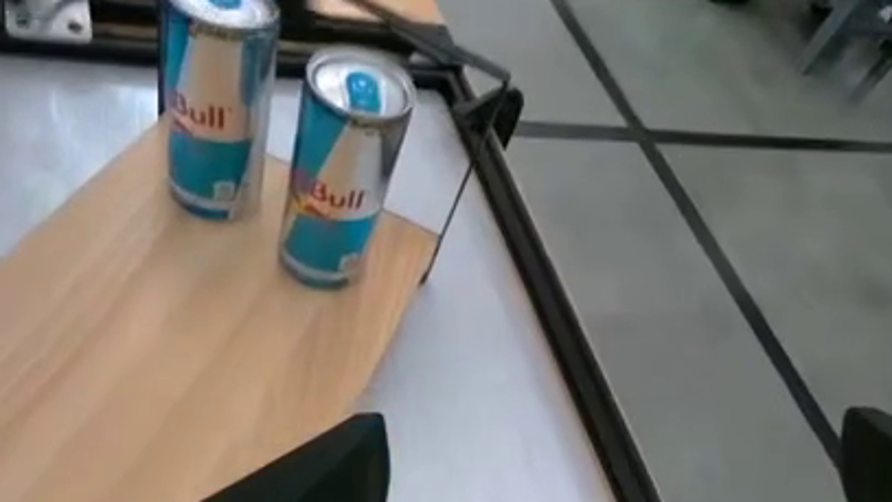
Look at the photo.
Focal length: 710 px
(1) In the real world, how wide is the slim can located at <356, 90> (centimetres)? Tell me briefly.
Solution: Probably around 4.9 centimeters.
(2) Where along the depth axis is the slim can located at <356, 90>, counting from the camera (centimetres)? Tell me briefly.
Solution: Maybe 33.9 centimeters.
(3) Along whichever side is longest, how long is the slim can located at <356, 90> (centimetres)? Tell me briefly.
Solution: About 13.7 centimeters, I think.
